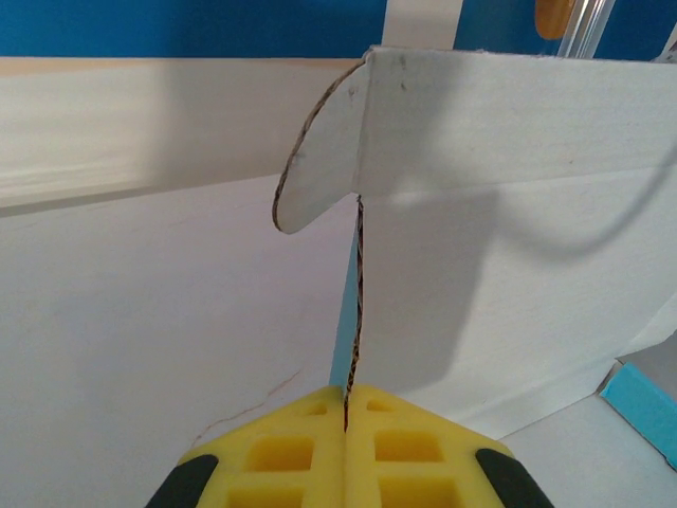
Is the distance from the camera to the surface at (349, 78) smaller than the distance from the camera to the surface at (641, 416)?
Yep.
Is the surface at (477, 69) at a shallower depth than the surface at (166, 22)?
Yep.
how much farther is the surface at (129, 108) compared to the surface at (92, 278)
About 9.5 cm.
The surface at (92, 278) from the surface at (349, 78), distance?
About 31.4 cm.
Estimate how far from the lens the surface at (488, 138) is.
About 8.0 cm.
Please give distance of the surface at (641, 416) from the surface at (477, 69).
About 24.6 cm.
Q: distance between the surface at (166, 22) and the surface at (129, 108)?
About 8.8 cm.
